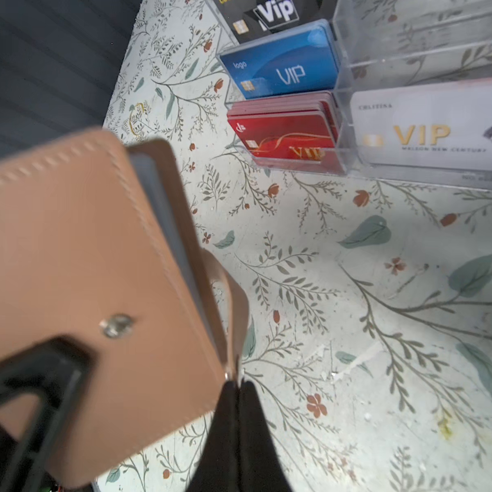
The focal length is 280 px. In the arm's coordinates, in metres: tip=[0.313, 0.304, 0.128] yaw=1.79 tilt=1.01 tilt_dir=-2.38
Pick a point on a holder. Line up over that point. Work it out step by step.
Holder: at (31, 263)
Where the gripper would land: (349, 371)
Gap right in the picture ≈ -0.021 m
Gap up in the picture ≈ 0.035 m
Picture right, in the arm's axes = (cos(yaw), sin(yaw)) = (cos(1.79), sin(1.79)) = (-0.217, 0.976)
Picture up, in the arm's axes = (-sin(yaw), cos(yaw)) = (-0.976, -0.217)
Move = gap right × picture right + gap up × picture up = -0.021 × (-0.217, 0.976) + 0.035 × (-0.976, -0.217) = (-0.030, -0.028) m
Goal = tip + move = (0.313, 0.304) + (-0.030, -0.028) = (0.283, 0.276) m
Distance to move = √((-0.030)² + (-0.028)²) = 0.041 m
Lined up to begin with (within 0.02 m)? 0.041 ≥ 0.02, so no
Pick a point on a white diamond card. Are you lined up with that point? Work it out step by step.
White diamond card: at (458, 127)
Where the gripper would land: (349, 371)
Gap right in the picture ≈ 0.082 m
Gap up in the picture ≈ 0.112 m
Picture right, in the arm's axes = (cos(yaw), sin(yaw)) = (cos(1.79), sin(1.79)) = (-0.217, 0.976)
Picture up, in the arm's axes = (-sin(yaw), cos(yaw)) = (-0.976, -0.217)
Move = gap right × picture right + gap up × picture up = 0.082 × (-0.217, 0.976) + 0.112 × (-0.976, -0.217) = (-0.127, 0.056) m
Goal = tip + move = (0.313, 0.304) + (-0.127, 0.056) = (0.186, 0.360) m
Distance to move = √((-0.127)² + 0.056²) = 0.139 m
Lined up (within 0.02 m)? 0.139 ≥ 0.02, so no
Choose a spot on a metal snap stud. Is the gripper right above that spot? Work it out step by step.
Metal snap stud: at (116, 326)
Where the gripper would land: (349, 371)
Gap right in the picture ≈ -0.020 m
Gap up in the picture ≈ 0.022 m
Picture right, in the arm's axes = (cos(yaw), sin(yaw)) = (cos(1.79), sin(1.79)) = (-0.217, 0.976)
Picture up, in the arm's axes = (-sin(yaw), cos(yaw)) = (-0.976, -0.217)
Move = gap right × picture right + gap up × picture up = -0.020 × (-0.217, 0.976) + 0.022 × (-0.976, -0.217) = (-0.017, -0.024) m
Goal = tip + move = (0.313, 0.304) + (-0.017, -0.024) = (0.296, 0.280) m
Distance to move = √((-0.017)² + (-0.024)²) = 0.029 m
Lined up (within 0.02 m)? 0.029 ≥ 0.02, so no
